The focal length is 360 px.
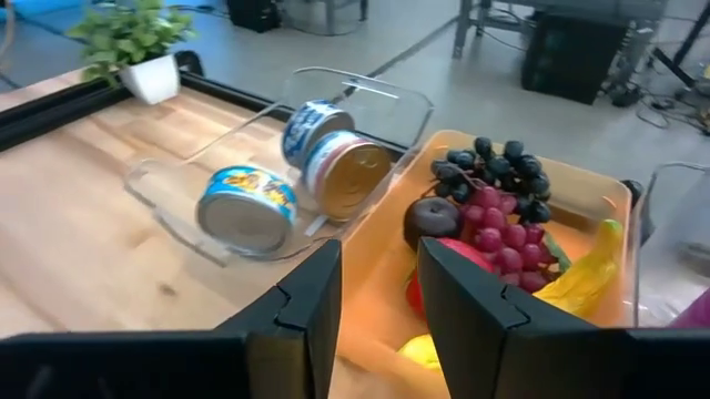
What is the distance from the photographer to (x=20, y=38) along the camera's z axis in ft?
10.559

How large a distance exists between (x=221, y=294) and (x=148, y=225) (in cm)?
12.9

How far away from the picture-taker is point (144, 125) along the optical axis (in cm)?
52.4

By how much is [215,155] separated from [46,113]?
0.277 m

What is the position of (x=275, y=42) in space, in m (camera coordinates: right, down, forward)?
(-0.674, -1.344, 3.129)

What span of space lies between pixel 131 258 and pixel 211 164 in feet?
0.505

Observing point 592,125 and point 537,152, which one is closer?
point 537,152

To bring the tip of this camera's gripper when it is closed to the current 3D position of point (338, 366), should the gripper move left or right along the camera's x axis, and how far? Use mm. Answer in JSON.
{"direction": "left", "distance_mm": 21}

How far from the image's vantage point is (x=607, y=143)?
201.9 centimetres

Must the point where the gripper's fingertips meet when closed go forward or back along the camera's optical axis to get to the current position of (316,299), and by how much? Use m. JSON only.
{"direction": "back", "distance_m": 0.041}

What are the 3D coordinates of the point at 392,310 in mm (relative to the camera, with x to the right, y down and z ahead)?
(33, 96, 302)

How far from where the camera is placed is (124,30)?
484 mm

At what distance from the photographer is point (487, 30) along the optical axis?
325.7 cm

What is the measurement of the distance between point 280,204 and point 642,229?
323 millimetres

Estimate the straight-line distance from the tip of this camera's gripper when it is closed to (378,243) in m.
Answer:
0.213

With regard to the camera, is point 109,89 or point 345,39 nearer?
point 109,89

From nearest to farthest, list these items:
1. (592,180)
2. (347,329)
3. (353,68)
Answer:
(347,329) → (592,180) → (353,68)

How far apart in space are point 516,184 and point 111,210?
16.71 inches

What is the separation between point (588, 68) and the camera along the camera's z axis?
7.296 ft

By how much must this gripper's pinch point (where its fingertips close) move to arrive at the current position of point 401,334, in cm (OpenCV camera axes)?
(2.8, 9.1, 17.7)

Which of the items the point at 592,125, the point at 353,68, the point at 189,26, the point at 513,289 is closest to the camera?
the point at 513,289

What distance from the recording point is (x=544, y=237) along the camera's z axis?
11.99 inches

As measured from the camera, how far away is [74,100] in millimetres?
550

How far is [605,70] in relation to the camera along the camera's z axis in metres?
2.187

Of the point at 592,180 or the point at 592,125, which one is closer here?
the point at 592,180

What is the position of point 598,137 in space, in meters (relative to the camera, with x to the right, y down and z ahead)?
(1.421, -0.341, 2.068)

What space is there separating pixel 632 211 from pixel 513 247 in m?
0.105
